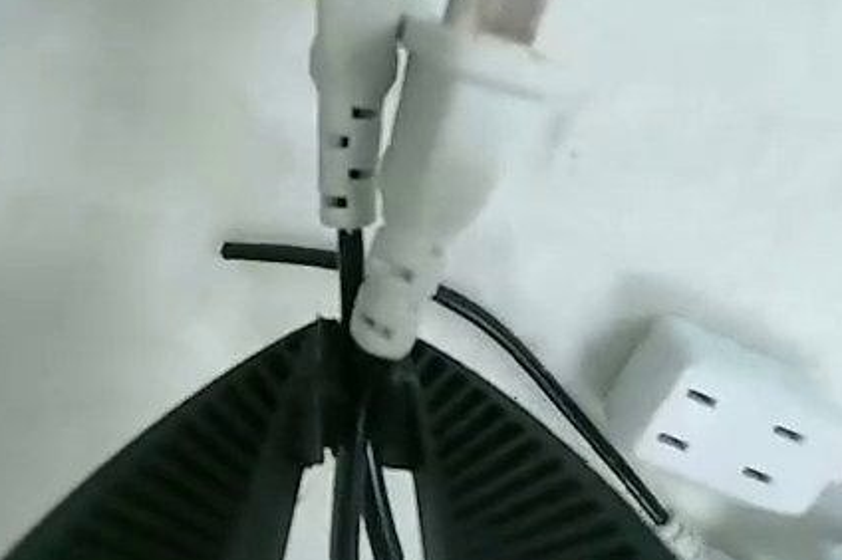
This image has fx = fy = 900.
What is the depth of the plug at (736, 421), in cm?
19.1
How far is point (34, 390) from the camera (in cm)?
21.3
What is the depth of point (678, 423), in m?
0.190
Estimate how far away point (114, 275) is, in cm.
20.1
